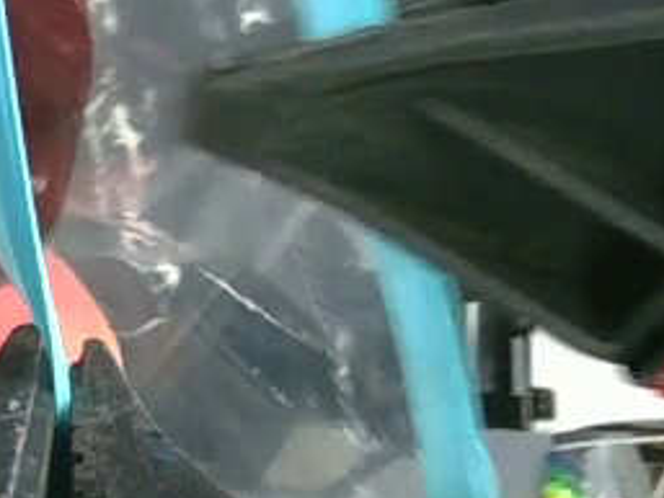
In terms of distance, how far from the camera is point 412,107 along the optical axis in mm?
178

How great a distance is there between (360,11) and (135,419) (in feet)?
0.326

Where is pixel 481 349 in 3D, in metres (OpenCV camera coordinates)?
(0.061, 0.043, 0.514)

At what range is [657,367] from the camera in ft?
0.642

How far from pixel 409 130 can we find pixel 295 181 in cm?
2.0

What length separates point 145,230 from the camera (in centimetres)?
53.1

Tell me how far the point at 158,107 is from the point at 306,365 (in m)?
0.148

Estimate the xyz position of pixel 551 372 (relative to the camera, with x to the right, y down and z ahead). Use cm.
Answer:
(8.8, 5.1, 50.0)

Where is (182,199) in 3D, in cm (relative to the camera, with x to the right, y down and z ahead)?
(-7.5, -2.4, 55.6)

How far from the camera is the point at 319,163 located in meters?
0.185

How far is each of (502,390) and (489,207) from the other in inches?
12.29

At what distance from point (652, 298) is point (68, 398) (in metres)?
0.111

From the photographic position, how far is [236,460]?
1.868ft

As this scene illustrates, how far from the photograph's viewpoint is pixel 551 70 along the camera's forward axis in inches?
6.89

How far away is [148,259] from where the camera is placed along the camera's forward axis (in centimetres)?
53.2

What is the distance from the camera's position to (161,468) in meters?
0.094

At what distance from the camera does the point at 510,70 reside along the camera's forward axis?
0.175m
